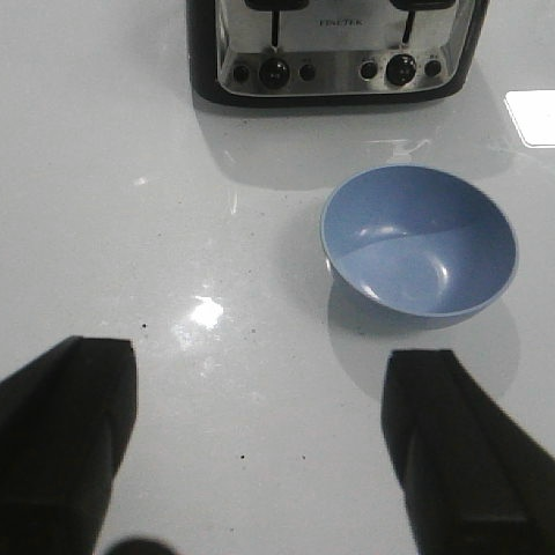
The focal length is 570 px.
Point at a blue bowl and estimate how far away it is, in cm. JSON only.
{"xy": [413, 236], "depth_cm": 45.2}
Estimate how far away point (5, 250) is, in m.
0.446
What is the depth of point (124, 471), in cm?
34.6
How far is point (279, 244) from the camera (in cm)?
45.6
